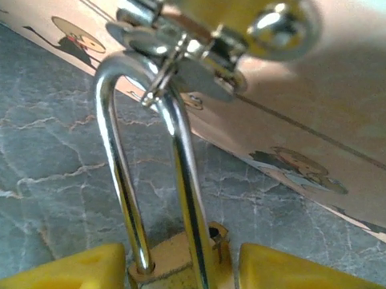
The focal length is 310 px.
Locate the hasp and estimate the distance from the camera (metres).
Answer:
(173, 47), 0.045 metres

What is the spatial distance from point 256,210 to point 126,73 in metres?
0.076

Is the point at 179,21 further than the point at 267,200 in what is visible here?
No

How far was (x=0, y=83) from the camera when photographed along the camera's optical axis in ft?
0.303

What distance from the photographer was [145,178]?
0.101m

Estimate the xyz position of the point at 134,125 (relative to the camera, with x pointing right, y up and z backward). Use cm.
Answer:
(-1.9, 0.6, -10.2)

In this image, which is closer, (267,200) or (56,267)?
(56,267)

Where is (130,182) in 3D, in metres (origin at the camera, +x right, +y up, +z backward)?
(-0.014, -0.009, -0.072)

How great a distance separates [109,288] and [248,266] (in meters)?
0.036

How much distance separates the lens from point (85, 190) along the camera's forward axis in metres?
0.096

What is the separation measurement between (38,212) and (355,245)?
0.366 ft

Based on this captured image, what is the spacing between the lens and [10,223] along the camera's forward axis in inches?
3.55

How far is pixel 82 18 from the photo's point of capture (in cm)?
5.6

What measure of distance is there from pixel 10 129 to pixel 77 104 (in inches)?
0.84

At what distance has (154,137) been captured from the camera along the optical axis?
0.103 metres

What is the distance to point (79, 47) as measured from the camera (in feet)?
0.245

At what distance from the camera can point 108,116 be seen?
0.063 m

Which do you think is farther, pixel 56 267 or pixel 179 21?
pixel 56 267
